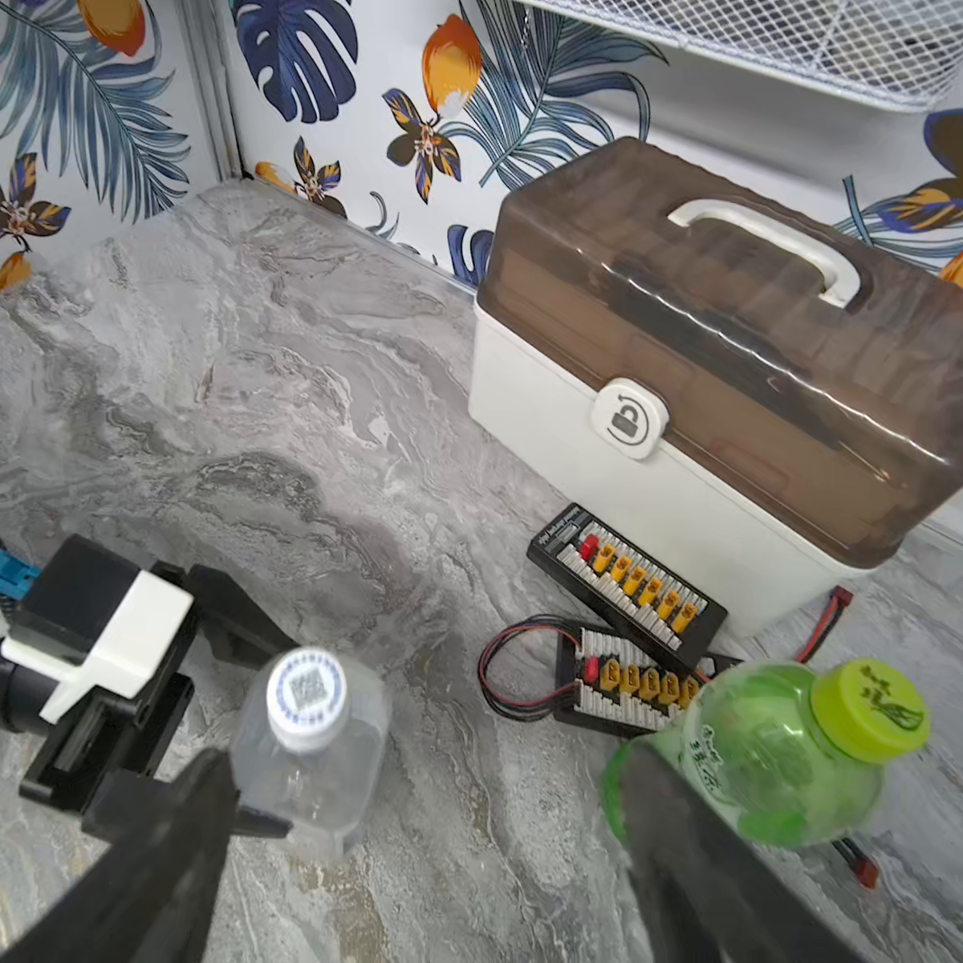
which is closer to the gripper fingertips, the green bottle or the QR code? the QR code
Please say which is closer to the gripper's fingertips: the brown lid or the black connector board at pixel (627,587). the brown lid
